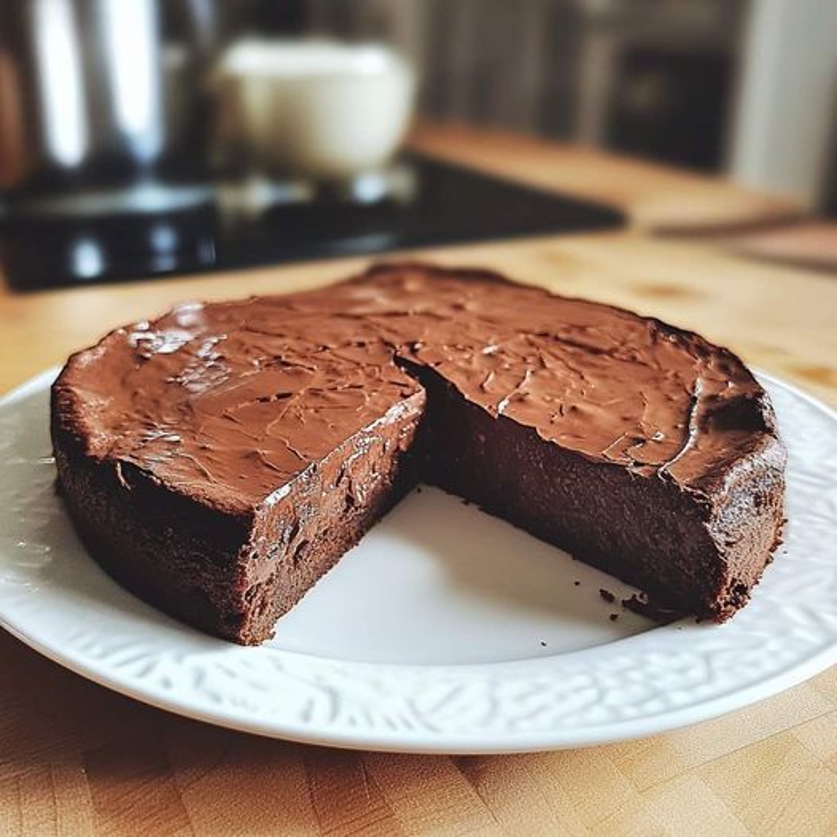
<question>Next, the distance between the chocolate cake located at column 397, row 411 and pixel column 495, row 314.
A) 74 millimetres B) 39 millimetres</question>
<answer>A</answer>
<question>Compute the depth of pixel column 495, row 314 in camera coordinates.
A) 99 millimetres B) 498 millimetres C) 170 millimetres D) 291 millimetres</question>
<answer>B</answer>
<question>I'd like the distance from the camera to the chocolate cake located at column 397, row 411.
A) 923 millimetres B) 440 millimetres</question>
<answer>B</answer>
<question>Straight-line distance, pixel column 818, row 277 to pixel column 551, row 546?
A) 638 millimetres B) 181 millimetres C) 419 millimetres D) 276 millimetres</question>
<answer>D</answer>
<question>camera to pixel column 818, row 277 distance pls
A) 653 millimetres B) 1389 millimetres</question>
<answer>A</answer>
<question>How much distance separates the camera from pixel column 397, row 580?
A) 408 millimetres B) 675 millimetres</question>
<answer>A</answer>
